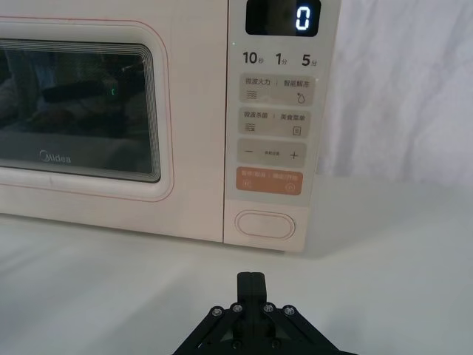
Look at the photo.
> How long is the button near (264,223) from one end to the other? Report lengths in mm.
58
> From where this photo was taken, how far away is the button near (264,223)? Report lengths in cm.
27.9
